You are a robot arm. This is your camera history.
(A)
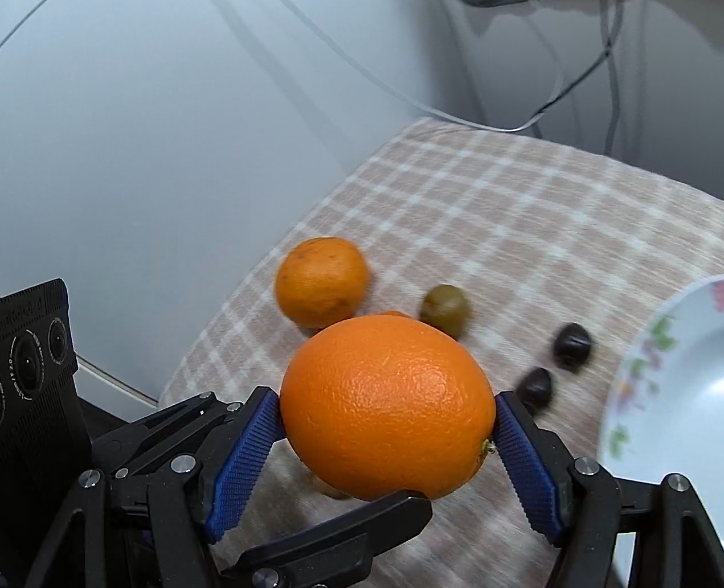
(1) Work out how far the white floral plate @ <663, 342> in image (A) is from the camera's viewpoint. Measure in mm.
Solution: The camera is 122 mm from the white floral plate @ <663, 342> in image (A).
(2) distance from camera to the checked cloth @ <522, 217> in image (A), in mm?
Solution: That's 242 mm.
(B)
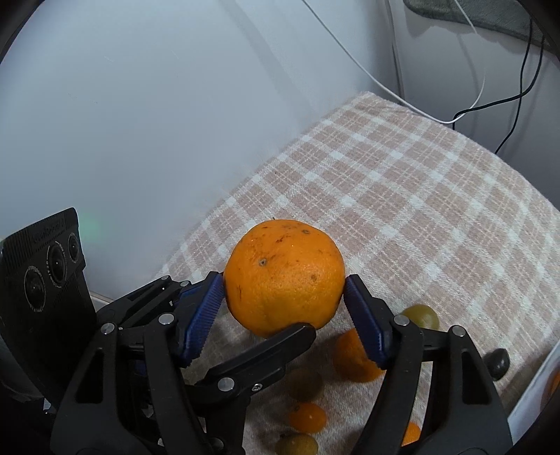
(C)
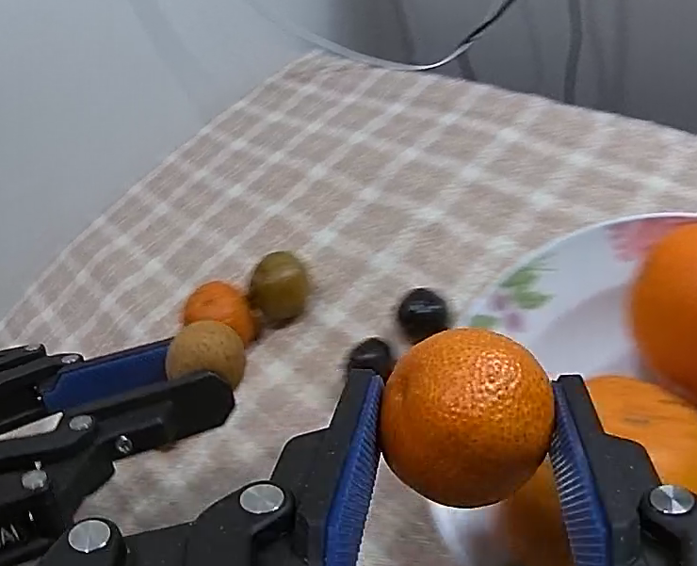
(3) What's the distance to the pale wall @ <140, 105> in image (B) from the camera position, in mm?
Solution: Around 142 mm.
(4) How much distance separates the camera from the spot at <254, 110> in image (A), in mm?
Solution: Approximately 308 mm.
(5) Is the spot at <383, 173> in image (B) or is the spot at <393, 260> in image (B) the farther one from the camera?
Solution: The spot at <383, 173> in image (B).
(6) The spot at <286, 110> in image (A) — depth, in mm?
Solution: Its depth is about 328 mm.
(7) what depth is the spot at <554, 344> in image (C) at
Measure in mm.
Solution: 219 mm.
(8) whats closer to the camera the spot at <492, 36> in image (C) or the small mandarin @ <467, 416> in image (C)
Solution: The small mandarin @ <467, 416> in image (C), I think.
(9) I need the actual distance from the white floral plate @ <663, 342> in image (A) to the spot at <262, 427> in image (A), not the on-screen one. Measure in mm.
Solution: Looks like 178 mm.
